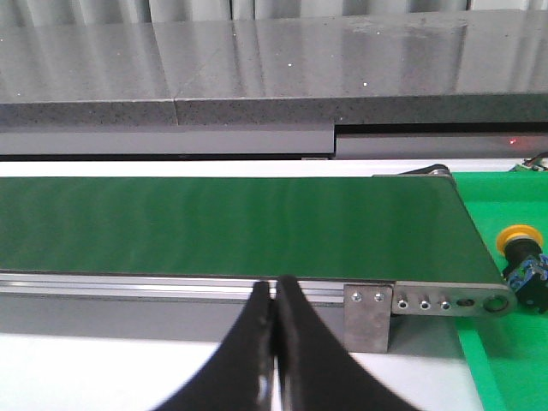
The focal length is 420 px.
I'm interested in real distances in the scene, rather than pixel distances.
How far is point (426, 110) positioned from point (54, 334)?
488 millimetres

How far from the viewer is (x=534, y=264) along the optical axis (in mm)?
344

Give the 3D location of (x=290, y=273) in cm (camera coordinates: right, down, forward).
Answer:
(1.4, 5.7, 30.9)

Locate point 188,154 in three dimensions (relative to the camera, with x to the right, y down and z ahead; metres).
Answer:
(-0.125, -0.062, 0.639)

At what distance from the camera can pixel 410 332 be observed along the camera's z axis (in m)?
0.34

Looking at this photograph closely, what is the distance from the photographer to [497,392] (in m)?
0.27

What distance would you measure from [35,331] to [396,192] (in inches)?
13.51

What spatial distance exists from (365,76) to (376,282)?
407mm

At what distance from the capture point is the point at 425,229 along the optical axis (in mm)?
345

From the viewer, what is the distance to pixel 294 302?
0.318ft

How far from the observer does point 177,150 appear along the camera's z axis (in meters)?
0.64

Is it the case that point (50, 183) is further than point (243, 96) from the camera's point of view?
No

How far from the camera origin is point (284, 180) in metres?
0.42

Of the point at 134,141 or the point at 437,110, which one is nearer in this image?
the point at 437,110

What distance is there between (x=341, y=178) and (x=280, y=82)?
25.4 cm

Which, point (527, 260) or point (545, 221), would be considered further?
point (545, 221)

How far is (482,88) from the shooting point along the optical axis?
1.809 ft

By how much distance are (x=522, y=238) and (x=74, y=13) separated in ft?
4.02

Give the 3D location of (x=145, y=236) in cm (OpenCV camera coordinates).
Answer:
(-10.6, 3.5, 35.8)

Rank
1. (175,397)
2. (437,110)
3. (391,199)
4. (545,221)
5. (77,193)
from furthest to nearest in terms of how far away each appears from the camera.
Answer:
(437,110)
(545,221)
(77,193)
(391,199)
(175,397)

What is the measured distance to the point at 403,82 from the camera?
1.928 ft

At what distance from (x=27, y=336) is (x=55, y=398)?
77 millimetres

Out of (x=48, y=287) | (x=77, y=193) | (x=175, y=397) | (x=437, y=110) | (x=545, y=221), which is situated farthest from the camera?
(x=437, y=110)
